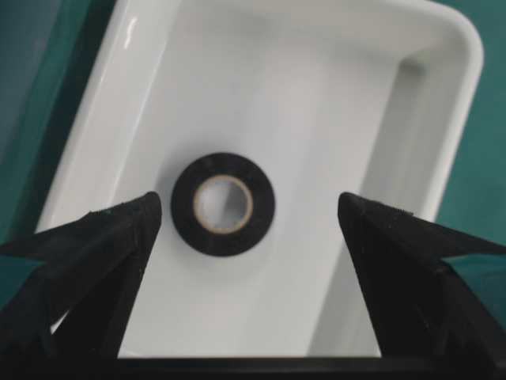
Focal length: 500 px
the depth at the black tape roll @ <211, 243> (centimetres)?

Somewhere near 32.1 cm.

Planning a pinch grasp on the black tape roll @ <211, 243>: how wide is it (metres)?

0.066 m, roughly.

